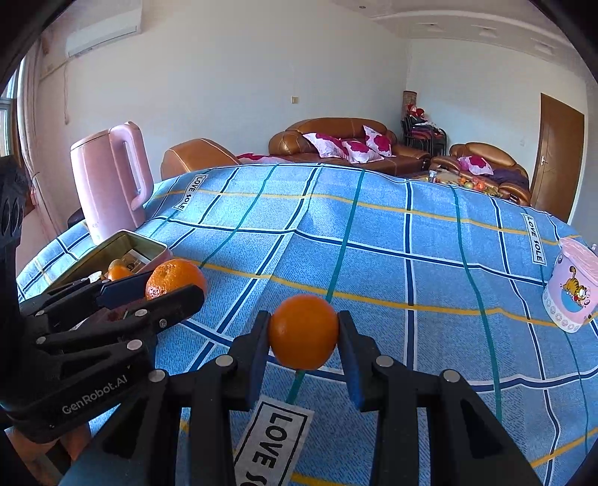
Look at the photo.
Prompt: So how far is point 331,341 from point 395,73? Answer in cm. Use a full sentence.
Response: Measured point to point, point 331,341 and point 395,73 are 458.7 cm apart.

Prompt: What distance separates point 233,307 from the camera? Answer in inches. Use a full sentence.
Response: The distance between the lens and point 233,307 is 8.0 in.

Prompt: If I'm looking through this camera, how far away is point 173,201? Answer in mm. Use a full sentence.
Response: The z-distance from the camera to point 173,201 is 405 mm.

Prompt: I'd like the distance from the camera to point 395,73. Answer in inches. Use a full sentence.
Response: From where the picture was taken, point 395,73 is about 111.3 in away.

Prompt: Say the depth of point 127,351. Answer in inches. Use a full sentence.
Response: The distance between the lens and point 127,351 is 2.5 in.

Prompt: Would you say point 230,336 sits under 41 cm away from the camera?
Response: yes

